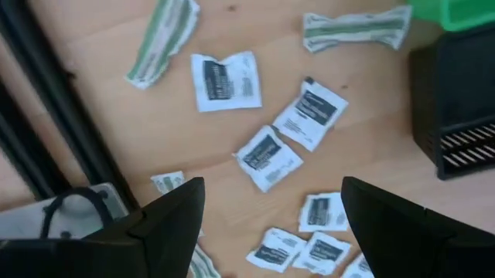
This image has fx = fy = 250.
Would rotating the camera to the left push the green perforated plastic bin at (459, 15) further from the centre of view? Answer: yes
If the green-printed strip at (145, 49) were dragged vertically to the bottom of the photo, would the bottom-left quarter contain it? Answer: yes
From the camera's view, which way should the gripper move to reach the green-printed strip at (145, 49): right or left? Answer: left
